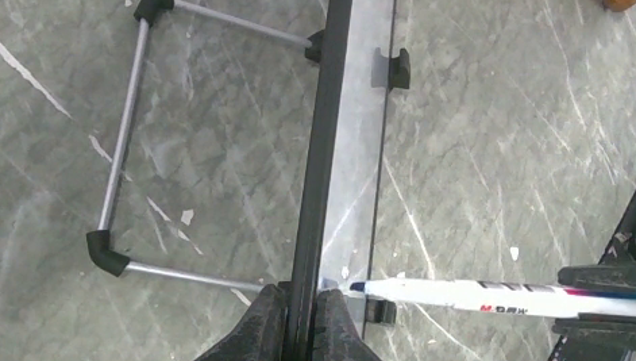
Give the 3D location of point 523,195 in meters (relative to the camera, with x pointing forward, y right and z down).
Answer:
(0.443, 0.157, 0.012)

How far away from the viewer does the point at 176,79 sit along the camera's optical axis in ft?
1.08

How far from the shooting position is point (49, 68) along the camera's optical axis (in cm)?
29.8

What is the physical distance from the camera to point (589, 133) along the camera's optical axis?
50.0 cm

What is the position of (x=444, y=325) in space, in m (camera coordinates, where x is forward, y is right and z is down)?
(0.377, 0.084, 0.096)

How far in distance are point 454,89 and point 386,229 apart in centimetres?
12.7

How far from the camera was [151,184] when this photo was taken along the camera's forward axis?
1.011ft

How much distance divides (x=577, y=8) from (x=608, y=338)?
434 millimetres

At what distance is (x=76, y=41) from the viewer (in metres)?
0.31

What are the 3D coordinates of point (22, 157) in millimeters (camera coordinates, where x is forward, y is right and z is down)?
(281, -141, -11)

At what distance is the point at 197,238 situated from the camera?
312 mm

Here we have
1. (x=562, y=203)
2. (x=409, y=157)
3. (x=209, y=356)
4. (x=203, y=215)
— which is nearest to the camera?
(x=209, y=356)

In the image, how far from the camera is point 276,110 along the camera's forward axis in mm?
355

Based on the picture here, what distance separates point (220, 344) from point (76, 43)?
0.25m

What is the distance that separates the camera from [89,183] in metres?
0.29

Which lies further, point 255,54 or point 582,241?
point 582,241

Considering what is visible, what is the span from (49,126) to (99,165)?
30mm

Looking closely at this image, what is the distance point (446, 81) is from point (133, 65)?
0.733 ft

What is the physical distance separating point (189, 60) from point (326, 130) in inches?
8.74

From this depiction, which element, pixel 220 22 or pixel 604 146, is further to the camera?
pixel 604 146

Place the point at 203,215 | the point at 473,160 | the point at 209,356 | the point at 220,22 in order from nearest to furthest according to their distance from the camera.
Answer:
1. the point at 209,356
2. the point at 203,215
3. the point at 220,22
4. the point at 473,160

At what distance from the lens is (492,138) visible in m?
0.44

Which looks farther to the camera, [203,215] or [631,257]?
[631,257]
